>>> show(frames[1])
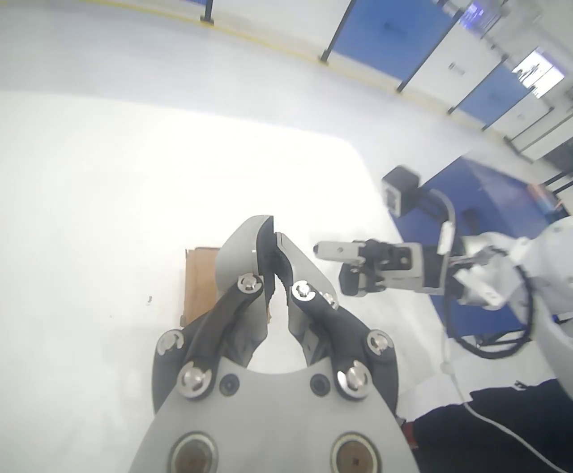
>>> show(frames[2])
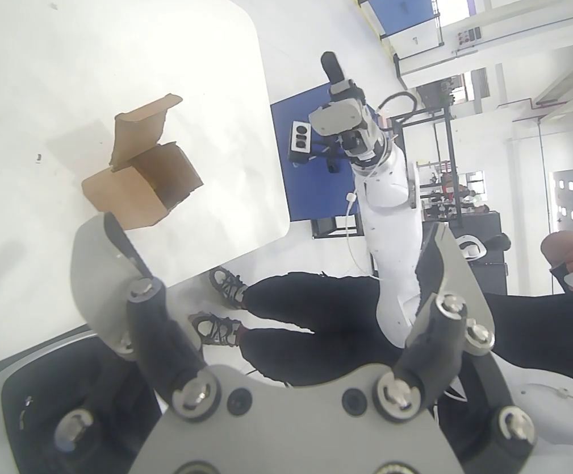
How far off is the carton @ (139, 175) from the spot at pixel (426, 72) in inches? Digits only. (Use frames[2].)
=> 274.0
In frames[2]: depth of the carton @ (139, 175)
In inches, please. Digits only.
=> 12.2
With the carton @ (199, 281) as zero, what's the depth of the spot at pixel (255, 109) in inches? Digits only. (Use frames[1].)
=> 59.5
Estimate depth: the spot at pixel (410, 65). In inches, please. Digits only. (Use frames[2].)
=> 217.6
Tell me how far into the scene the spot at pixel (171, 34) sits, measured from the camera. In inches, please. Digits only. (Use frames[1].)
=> 72.5
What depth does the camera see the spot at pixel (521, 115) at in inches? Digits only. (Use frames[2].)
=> 215.3
